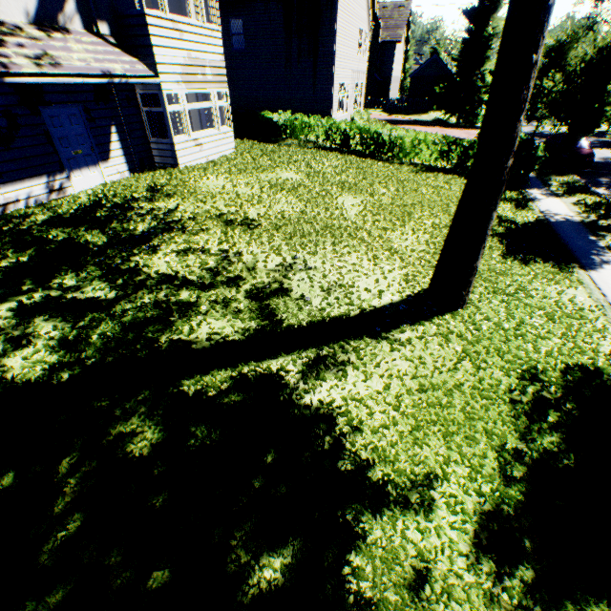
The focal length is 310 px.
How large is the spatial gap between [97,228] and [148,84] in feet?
18.0

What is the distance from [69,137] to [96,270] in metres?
5.95

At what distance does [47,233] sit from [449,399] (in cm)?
913

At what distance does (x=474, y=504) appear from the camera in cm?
350

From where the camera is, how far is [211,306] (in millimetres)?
5484

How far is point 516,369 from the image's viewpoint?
17.3 ft

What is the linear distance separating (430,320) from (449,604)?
169 inches

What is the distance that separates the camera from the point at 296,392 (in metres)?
4.32

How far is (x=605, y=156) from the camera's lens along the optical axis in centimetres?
2230

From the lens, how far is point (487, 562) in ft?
10.2

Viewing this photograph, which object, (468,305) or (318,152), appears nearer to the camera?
(468,305)

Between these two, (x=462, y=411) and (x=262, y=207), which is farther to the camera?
(x=262, y=207)

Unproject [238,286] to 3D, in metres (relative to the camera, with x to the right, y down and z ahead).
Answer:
(-1.34, -0.37, 6.09)

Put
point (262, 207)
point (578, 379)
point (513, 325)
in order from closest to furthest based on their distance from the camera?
1. point (578, 379)
2. point (513, 325)
3. point (262, 207)

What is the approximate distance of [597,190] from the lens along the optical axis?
1523 centimetres

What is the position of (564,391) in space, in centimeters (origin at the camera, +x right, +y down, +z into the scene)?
(423, 141, 498)

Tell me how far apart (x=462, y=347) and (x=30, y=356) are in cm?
683

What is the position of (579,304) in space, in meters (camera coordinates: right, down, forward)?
(6.52, -0.03, 7.26)

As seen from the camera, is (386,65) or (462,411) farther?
(386,65)

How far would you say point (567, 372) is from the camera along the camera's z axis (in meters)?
5.34

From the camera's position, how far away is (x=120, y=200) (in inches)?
347

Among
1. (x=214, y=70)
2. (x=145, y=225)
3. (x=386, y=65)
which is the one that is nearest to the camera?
(x=145, y=225)

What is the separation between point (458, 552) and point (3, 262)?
28.9 ft
